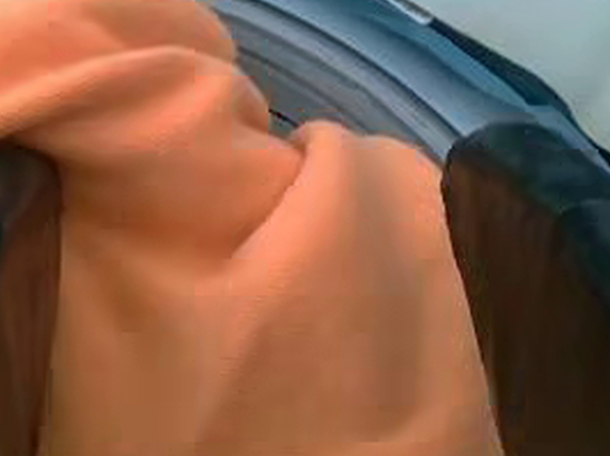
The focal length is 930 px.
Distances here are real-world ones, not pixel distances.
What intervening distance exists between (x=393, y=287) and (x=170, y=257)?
0.03 metres

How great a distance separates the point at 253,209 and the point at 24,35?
0.03 m

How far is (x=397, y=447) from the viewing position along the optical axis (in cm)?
10.3

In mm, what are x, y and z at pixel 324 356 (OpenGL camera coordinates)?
(2, -13, -102)

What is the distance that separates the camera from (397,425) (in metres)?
0.10

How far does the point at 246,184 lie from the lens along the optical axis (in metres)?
0.10

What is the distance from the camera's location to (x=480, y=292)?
3.87 inches

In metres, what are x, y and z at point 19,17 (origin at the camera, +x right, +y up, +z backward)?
(-0.029, 0.022, -0.092)

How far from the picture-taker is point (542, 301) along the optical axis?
82 mm

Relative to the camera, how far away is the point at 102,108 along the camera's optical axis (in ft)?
0.30

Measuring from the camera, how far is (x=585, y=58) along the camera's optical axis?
1.290ft

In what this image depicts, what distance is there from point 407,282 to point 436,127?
35.4 centimetres

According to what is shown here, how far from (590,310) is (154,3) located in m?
0.06

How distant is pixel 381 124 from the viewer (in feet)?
1.54

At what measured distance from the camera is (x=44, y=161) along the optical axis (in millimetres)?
91

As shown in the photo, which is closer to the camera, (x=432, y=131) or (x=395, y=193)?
(x=395, y=193)

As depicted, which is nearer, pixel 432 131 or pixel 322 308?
pixel 322 308

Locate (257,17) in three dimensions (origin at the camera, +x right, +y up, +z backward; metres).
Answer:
(-0.024, 0.108, -0.470)
